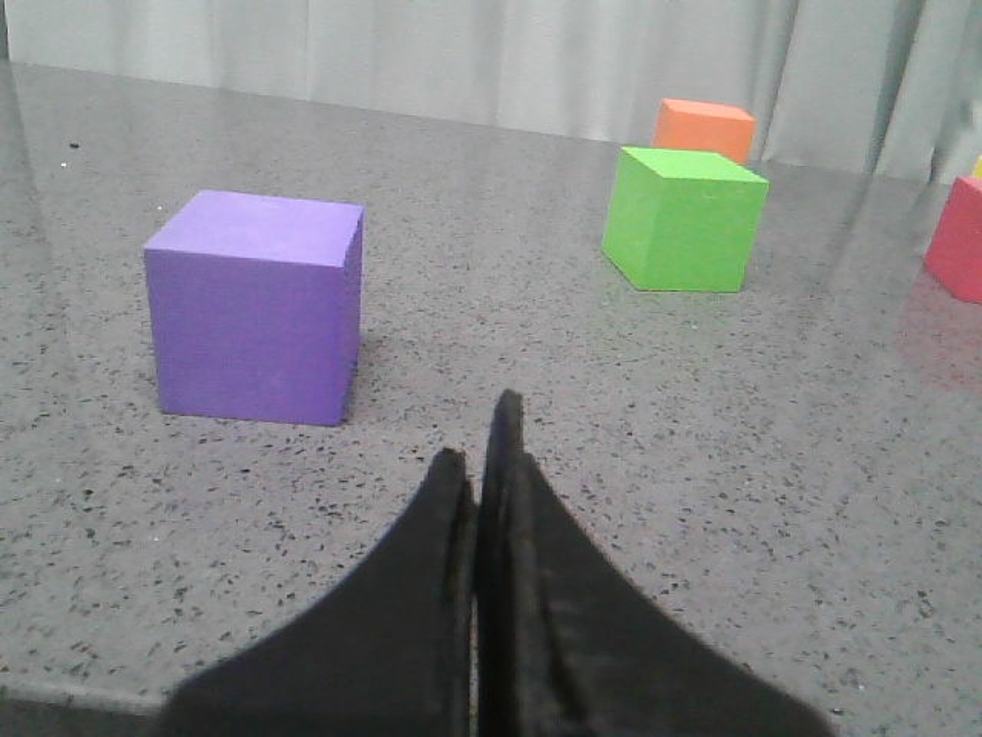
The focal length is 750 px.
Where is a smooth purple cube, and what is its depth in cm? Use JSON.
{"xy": [257, 304], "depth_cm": 23.7}
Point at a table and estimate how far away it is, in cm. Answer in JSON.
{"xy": [797, 461], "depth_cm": 27.3}
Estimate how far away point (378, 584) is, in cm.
7.8
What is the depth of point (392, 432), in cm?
25.9
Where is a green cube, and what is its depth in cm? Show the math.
Position in the image: (686, 217)
Opposite edges: (610, 208), (756, 236)
Apparent size = sqrt((756 - 610)**2 + (236 - 208)**2) = 149 px
Real size ~ 8.1 cm
Distance = focal length * real size / apparent size = 750 * 8.1 / 149 = 40.8 cm
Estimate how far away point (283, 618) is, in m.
0.18
